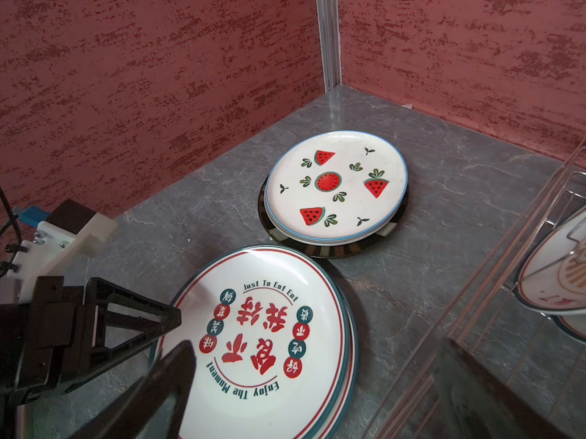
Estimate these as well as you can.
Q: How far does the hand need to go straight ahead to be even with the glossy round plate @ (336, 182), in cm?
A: 29.3 cm
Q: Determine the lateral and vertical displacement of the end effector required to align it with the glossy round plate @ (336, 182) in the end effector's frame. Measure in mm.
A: right by 35 mm / down by 37 mm
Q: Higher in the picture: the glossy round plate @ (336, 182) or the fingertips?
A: the glossy round plate @ (336, 182)
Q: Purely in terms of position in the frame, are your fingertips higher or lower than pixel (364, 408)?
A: higher
